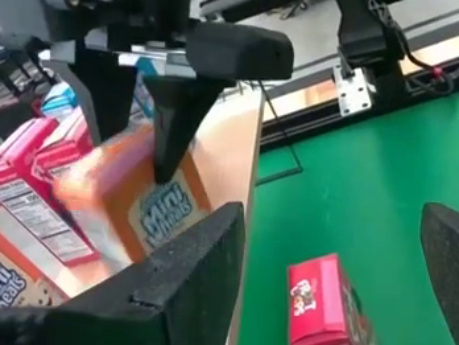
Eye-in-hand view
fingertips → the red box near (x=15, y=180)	33.4 cm
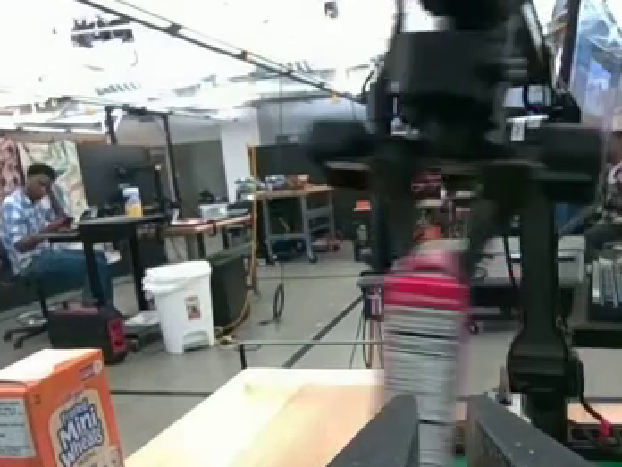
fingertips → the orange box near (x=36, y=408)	29.6 cm
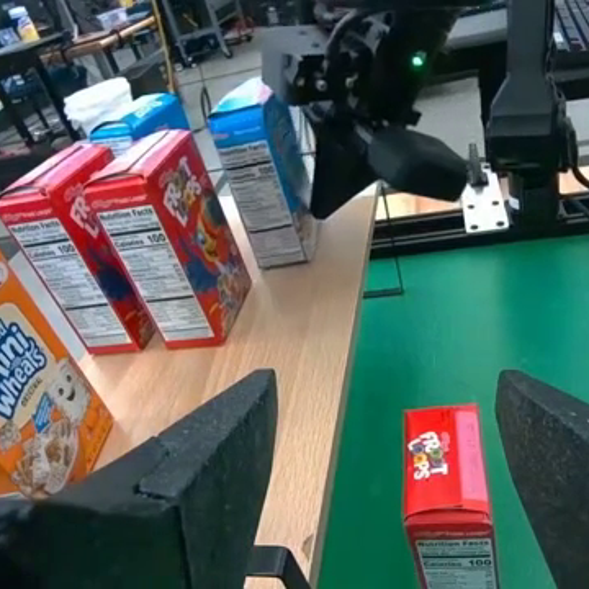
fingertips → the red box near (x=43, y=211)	27.1 cm
